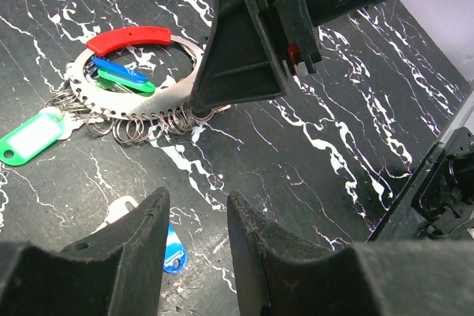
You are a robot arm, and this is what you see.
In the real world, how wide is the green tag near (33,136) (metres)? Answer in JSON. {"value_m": 0.023}
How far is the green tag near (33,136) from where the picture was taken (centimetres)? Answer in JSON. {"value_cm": 20.2}
